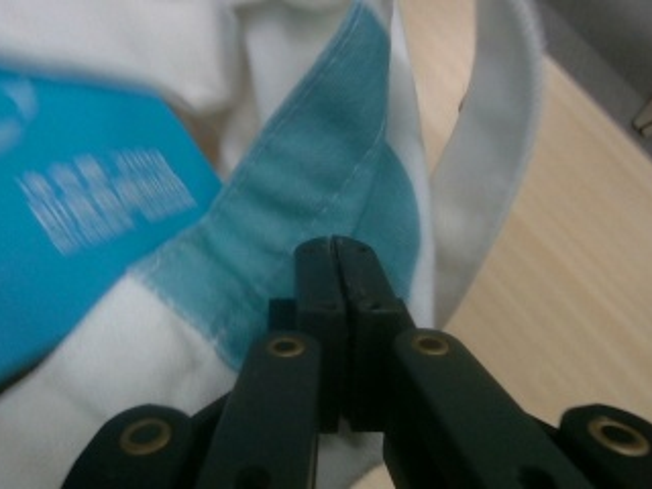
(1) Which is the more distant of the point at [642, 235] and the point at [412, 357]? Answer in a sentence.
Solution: From the camera's viewpoint, the farther of the point at [642, 235] and the point at [412, 357] is the point at [642, 235].
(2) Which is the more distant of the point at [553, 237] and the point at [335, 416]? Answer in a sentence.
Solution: From the camera's viewpoint, the farther of the point at [553, 237] and the point at [335, 416] is the point at [553, 237].
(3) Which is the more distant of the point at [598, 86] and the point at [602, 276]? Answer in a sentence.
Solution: From the camera's viewpoint, the farther of the point at [598, 86] and the point at [602, 276] is the point at [598, 86].
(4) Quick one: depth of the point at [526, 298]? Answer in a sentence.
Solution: The camera sees the point at [526, 298] at a depth of 24.9 centimeters.
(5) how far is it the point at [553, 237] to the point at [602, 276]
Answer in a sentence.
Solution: The distance separating the point at [553, 237] and the point at [602, 276] is roughly 3.8 centimeters.
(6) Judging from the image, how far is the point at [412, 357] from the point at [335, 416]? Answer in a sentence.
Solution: In the real scene, the point at [412, 357] and the point at [335, 416] are separated by 1.9 centimeters, point to point.
